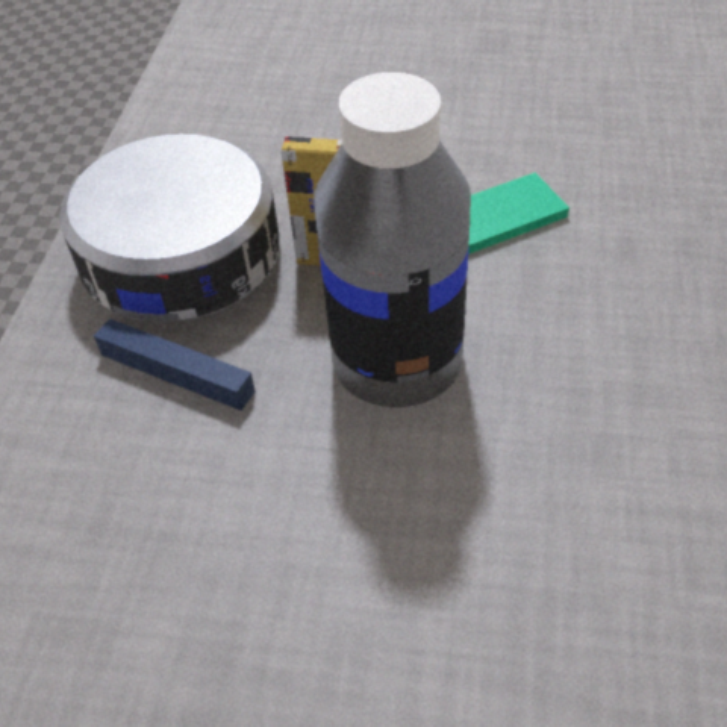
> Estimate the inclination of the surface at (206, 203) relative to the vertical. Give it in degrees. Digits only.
90
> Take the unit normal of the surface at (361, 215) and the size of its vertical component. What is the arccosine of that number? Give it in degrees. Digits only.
61
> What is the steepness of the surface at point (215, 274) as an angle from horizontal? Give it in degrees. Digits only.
90
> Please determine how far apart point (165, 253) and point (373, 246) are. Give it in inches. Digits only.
4.1
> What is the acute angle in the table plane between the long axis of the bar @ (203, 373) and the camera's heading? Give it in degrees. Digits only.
60
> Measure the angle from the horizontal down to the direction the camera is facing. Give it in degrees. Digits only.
50
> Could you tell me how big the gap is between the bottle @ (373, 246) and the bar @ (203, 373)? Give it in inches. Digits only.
1.2
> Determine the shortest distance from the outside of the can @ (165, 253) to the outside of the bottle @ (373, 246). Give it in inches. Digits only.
1.6
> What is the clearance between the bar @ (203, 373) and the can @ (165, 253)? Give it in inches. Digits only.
0.3
